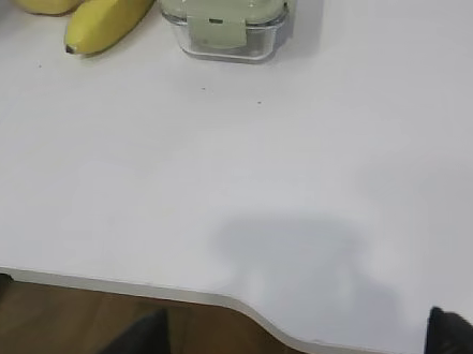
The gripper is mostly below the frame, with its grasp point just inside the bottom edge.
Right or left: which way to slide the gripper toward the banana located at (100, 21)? left
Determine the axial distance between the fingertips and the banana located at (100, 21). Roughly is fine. 38 centimeters
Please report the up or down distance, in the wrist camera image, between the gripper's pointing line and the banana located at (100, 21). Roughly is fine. 5 centimeters up
